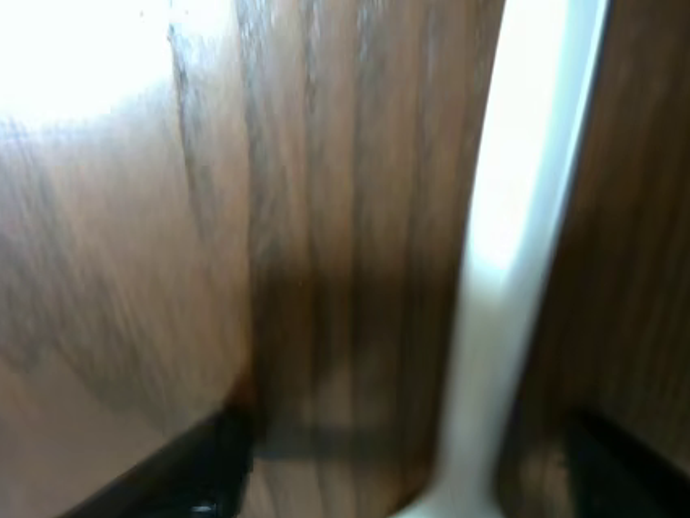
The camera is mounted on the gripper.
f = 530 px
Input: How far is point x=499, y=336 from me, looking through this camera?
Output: Somewhere near 8.2 centimetres.
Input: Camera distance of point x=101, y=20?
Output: 6.5 centimetres, roughly.
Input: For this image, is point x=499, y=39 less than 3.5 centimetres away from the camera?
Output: no
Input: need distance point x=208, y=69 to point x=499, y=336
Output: 5.7 centimetres
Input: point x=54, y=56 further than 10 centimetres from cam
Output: no
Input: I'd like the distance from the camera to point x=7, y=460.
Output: I'd estimate 10.9 centimetres.
